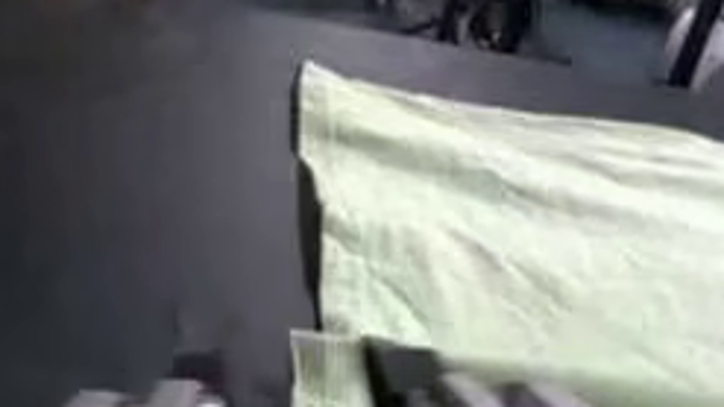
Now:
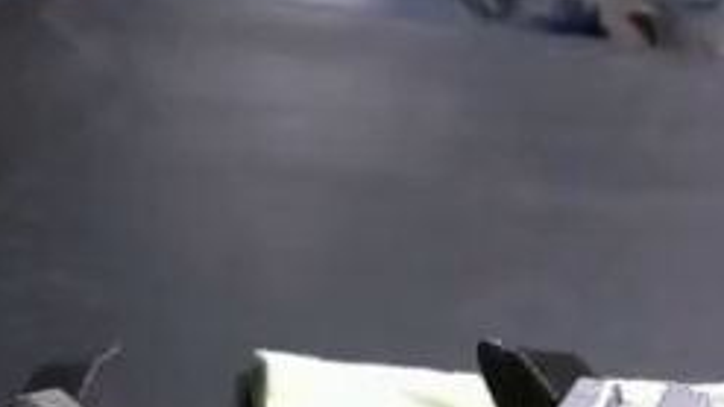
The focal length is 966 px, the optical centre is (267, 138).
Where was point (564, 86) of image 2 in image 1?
[557, 92]
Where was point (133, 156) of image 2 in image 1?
[215, 92]
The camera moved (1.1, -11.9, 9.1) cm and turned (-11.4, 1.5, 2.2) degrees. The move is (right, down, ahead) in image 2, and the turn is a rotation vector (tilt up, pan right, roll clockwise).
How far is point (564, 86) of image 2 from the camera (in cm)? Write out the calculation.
Same point in image 1: (557, 92)
Lens distortion: small
Without the rotation = (557, 92) rotated by (11.4, -1.5, -2.2) degrees = (532, -115)
Parallax in y = -115 - 86 = -201 px
Pixels from centre = -115 - 138 = -253 px
Depth = (focal length * move down - pixels from centre * move ahead) / parallax = (966 * (-11.9) - (-253) * 9.1) / (-201) = (-11495.4 - (-2302.3)) / (-201) = -9193.1 / (-201) = 45.7 cm
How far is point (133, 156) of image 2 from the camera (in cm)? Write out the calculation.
Same point in image 1: (215, 92)
Lens distortion: small
Without the rotation = (215, 92) rotated by (11.4, -1.5, -2.2) degrees = (182, -103)
Parallax in y = -103 - 156 = -259 px
Pixels from centre = -103 - 138 = -241 px
Depth = (focal length * move down - pixels from centre * move ahead) / parallax = (966 * (-11.9) - (-241) * 9.1) / (-259) = (-11495.4 - (-2193.1)) / (-259) = -9302.3 / (-259) = 35.9 cm
